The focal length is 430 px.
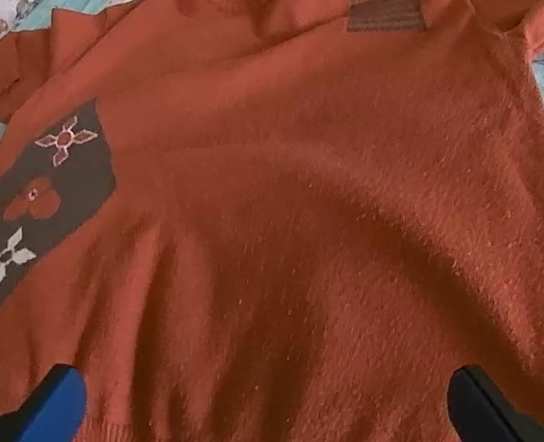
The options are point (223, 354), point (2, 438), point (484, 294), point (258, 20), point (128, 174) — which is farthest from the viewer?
point (258, 20)

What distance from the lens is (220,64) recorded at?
317mm

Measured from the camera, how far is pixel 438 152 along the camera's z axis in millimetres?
231

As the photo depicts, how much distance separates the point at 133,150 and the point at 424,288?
0.679 feet

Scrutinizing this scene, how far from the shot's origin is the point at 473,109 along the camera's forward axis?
24.3 centimetres

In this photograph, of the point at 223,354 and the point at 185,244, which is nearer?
the point at 223,354

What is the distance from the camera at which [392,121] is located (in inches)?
10.11

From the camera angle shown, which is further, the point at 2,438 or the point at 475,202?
the point at 475,202

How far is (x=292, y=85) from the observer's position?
29.7 cm

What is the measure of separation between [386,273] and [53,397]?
5.93 inches

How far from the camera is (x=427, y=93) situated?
0.263 metres

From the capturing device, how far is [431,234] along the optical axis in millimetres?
196

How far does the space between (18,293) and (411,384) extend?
0.781 feet

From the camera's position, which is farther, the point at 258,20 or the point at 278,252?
the point at 258,20

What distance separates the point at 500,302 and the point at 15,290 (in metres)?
0.279

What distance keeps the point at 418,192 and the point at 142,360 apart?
166 mm

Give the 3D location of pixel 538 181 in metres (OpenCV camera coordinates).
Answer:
(0.139, -0.022, 0.195)

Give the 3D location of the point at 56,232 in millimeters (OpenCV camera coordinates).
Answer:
(-143, 7, 261)

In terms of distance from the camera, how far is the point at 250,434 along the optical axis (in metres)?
0.167

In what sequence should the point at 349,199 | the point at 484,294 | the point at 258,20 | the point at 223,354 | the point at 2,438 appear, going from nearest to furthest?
1. the point at 2,438
2. the point at 484,294
3. the point at 223,354
4. the point at 349,199
5. the point at 258,20

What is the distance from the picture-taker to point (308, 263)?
0.211m

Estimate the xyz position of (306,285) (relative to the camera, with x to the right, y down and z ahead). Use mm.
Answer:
(16, 31, 204)

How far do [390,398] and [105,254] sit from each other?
176 millimetres
